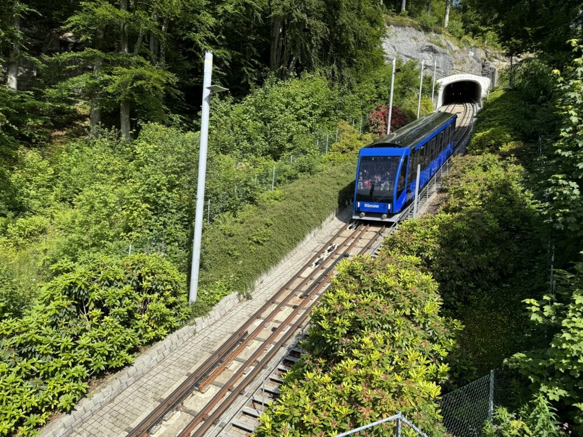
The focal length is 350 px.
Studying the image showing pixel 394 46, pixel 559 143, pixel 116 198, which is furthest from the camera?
pixel 394 46

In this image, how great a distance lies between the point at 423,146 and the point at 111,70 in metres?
16.5

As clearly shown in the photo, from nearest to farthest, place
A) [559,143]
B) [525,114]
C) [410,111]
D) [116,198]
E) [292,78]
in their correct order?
[559,143]
[116,198]
[525,114]
[292,78]
[410,111]

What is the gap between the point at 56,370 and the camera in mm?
7121

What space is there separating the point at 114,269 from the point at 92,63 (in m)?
18.3

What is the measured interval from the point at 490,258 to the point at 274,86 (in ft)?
62.6

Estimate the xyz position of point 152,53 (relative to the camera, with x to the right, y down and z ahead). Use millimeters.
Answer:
(-8323, -9895, 20859)

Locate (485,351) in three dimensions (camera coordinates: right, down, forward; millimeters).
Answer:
(4024, 2763, 7191)

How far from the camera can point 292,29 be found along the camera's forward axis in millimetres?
25172

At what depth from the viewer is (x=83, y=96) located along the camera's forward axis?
23.9 metres

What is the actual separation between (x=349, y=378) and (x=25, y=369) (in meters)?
6.21

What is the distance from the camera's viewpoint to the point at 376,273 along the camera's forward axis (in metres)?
7.07

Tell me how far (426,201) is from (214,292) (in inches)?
440

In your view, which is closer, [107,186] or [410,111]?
[107,186]

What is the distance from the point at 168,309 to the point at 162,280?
2.67 ft

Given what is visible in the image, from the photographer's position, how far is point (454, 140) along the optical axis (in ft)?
84.9

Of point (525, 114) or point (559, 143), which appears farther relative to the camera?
point (525, 114)

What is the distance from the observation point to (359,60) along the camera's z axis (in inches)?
1182

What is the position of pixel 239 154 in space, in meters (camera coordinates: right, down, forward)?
(-2.94, -3.61, 19.58)

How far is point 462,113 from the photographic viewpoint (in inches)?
1436

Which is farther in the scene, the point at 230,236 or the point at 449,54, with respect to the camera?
the point at 449,54

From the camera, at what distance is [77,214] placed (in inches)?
475

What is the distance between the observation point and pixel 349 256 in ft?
44.2
